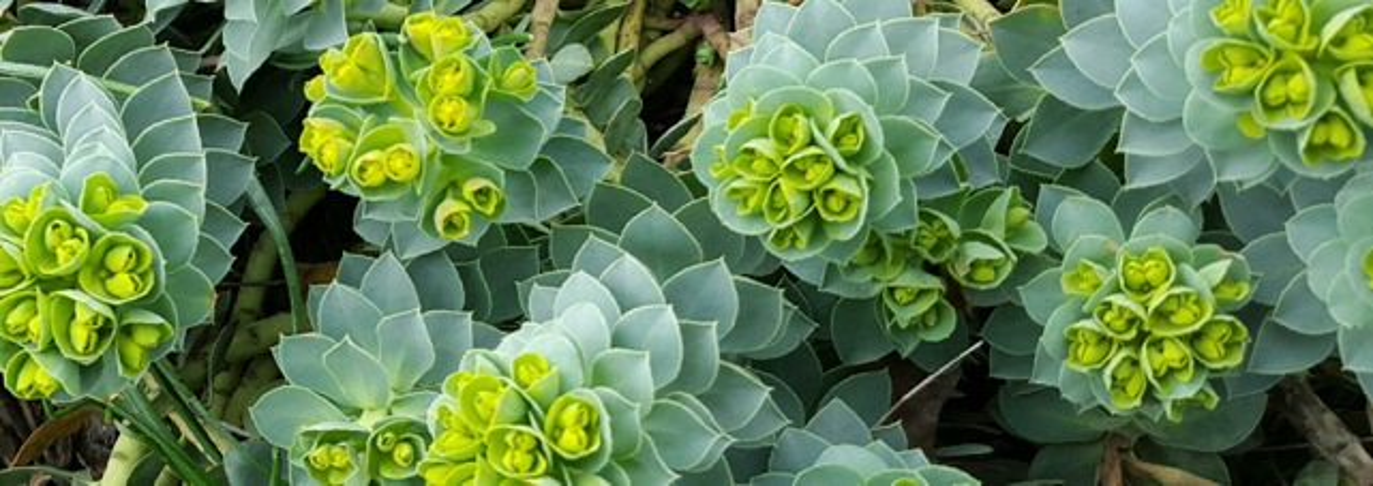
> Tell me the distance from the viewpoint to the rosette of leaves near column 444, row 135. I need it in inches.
About 25.5 inches.
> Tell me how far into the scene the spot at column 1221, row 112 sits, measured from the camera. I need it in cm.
About 62.1 centimeters.
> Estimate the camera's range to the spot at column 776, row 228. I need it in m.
About 0.640 meters.
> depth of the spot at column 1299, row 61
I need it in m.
About 0.598 meters.
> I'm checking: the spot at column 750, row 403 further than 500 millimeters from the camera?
Yes.
